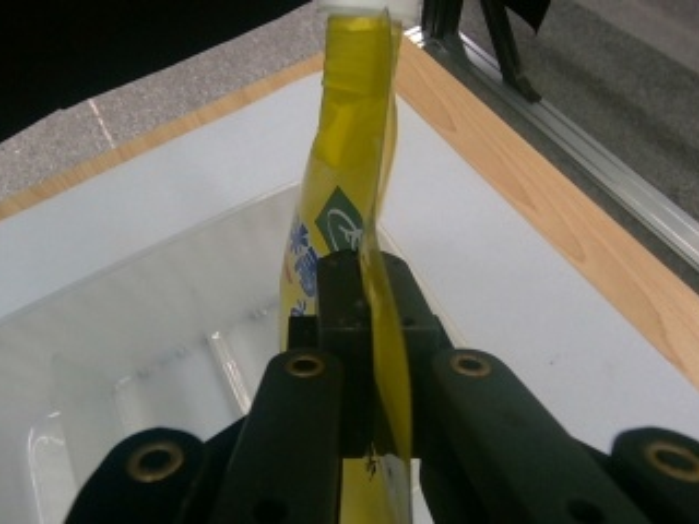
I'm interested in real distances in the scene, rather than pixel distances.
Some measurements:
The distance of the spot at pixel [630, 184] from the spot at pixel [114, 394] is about 116 centimeters.
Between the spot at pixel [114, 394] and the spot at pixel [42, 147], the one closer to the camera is the spot at pixel [114, 394].
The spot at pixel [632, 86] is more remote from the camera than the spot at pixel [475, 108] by 87 centimeters.
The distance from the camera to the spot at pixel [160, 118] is 130 centimeters.
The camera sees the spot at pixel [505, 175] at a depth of 37 centimeters.
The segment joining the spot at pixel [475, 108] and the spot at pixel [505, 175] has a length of 7 centimeters.
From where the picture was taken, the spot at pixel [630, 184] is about 111 centimeters away.
